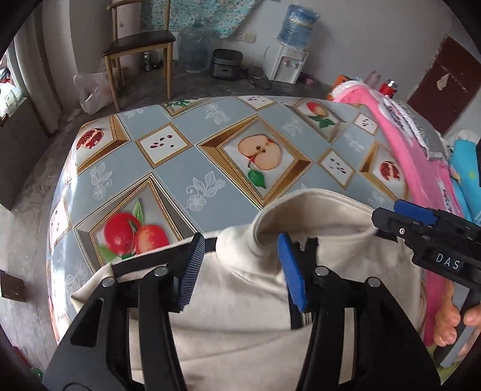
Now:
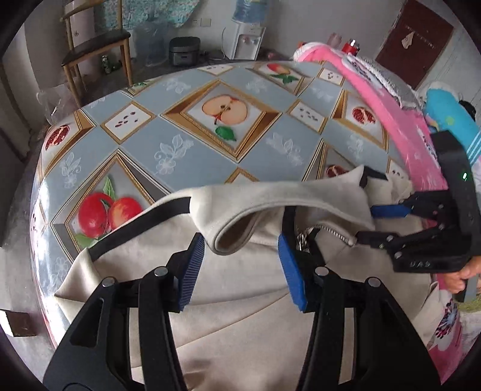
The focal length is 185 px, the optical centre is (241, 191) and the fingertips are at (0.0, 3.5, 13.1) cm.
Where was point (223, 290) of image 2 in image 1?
[228, 325]
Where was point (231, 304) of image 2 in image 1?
[232, 337]
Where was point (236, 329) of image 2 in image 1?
[232, 357]
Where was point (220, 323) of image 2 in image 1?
[220, 349]
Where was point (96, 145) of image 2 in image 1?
[129, 162]
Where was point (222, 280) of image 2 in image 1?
[229, 317]
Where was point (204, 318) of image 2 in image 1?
[206, 343]
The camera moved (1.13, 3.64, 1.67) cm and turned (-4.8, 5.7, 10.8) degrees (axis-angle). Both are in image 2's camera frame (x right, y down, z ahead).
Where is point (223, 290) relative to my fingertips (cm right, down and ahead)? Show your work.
In image 1: (228, 325)
Lens distortion: too large to triangulate
Depth by eye ≈ 14.3 cm
Right of the camera ≈ -1.6 cm
Down from the camera ≈ 8.5 cm
From the fingertips = (right, down, depth) - fingertips = (-1.6, 8.5, 14.3) - (0.0, 3.5, 13.1) = (-1.6, 5.0, 1.2) cm
Between the fingers? no
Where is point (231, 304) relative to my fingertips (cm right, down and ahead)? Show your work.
In image 1: (232, 337)
Lens distortion: too large to triangulate
Depth by eye ≈ 13.4 cm
Right of the camera ≈ -0.9 cm
Down from the camera ≈ 9.4 cm
From the fingertips = (right, down, depth) - fingertips = (-0.9, 9.4, 13.4) - (0.0, 3.5, 13.1) = (-0.9, 5.9, 0.3) cm
Between the fingers? no
